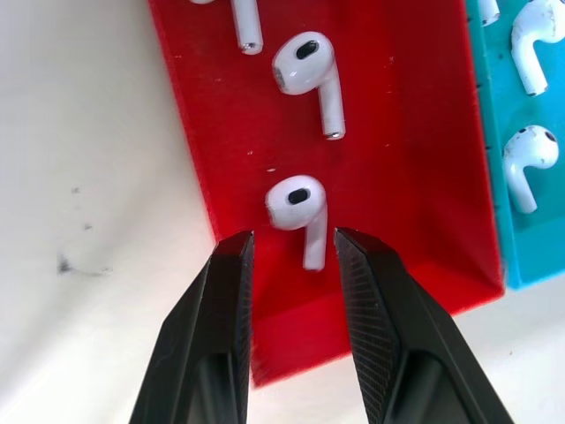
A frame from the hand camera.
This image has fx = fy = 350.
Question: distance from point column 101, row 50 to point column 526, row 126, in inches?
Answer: Approximately 6.1 in

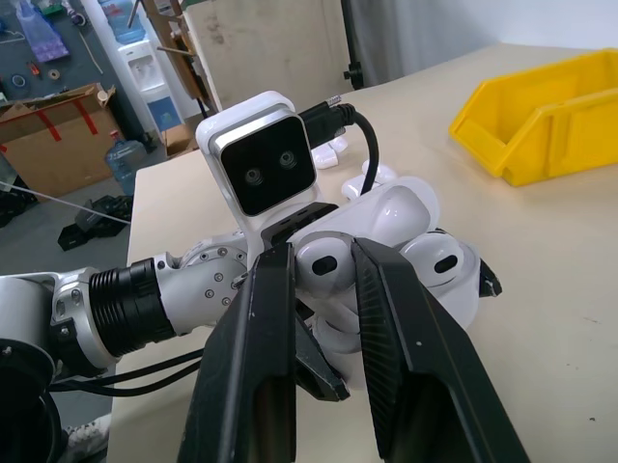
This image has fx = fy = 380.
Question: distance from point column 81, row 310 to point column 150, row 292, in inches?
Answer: Approximately 1.6 in

